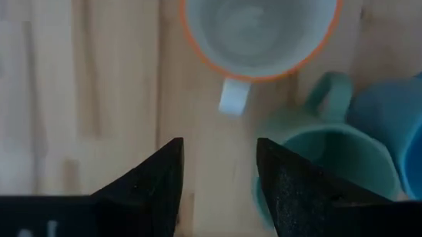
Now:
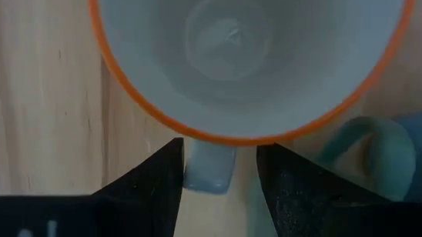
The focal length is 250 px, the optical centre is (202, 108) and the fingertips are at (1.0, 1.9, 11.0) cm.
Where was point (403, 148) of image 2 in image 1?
[344, 91]
